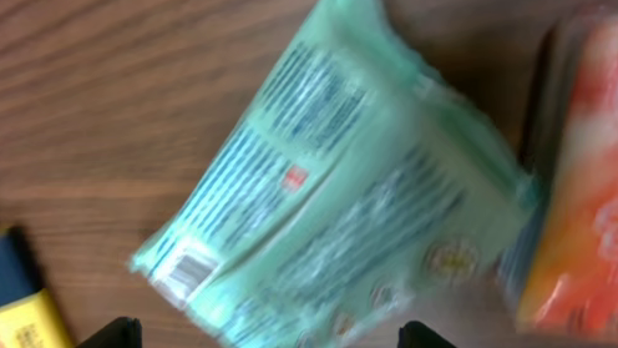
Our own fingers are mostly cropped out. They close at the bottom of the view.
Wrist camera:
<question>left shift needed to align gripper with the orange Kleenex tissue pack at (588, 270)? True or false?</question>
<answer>false</answer>
